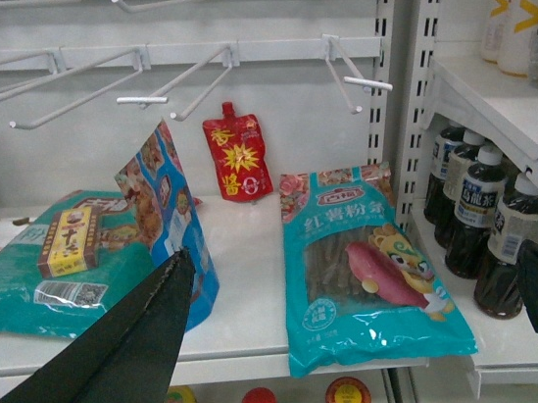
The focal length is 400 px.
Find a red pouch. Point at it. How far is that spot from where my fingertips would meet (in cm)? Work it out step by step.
Where the fingertips would meet: pixel (351, 268), depth ≈ 10.0 cm
Red pouch: pixel (235, 141), depth ≈ 67.4 cm
Ahead = object depth - fingertip depth = 67.4 - 10.0 = 57.4 cm
Right of the fingertips ≈ -14.7 cm
Down from the fingertips ≈ -8.7 cm
Straight-line distance = √(ahead² + right² + down²) = √(57.4² + (-14.7)² + (-8.7)²) = 59.9 cm
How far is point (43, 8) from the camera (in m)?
0.554
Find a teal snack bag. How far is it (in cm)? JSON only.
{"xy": [368, 300], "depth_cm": 45.3}
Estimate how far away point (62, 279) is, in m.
0.465
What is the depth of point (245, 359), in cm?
44.2
